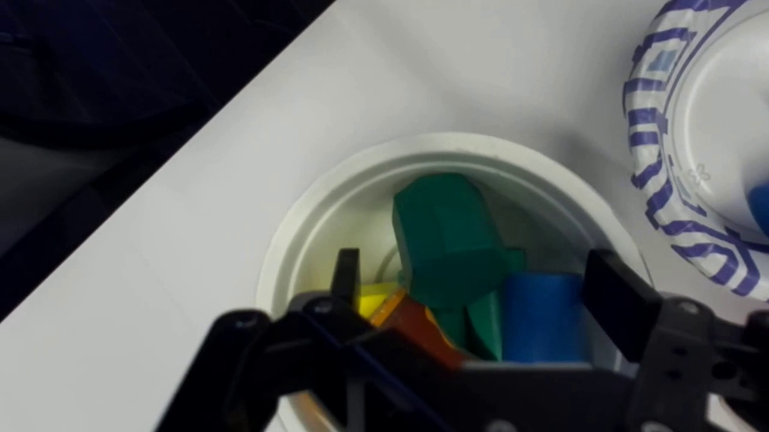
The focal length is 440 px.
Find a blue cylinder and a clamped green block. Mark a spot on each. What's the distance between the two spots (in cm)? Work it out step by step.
Blue cylinder: pixel (543, 327), depth ≈ 15.6 cm
Clamped green block: pixel (447, 236), depth ≈ 15.6 cm
Gap across the image ≈ 4.7 cm
Depth gap = 15.6 - 15.6 = 0.0 cm
Total distance = sqrt(gap across the image^2 + depth gap^2) = sqrt(4.7^2 + 0.0^2) = 4.7 cm
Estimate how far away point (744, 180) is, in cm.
19.9
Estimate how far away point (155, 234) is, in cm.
26.9
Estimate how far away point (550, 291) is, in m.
0.16
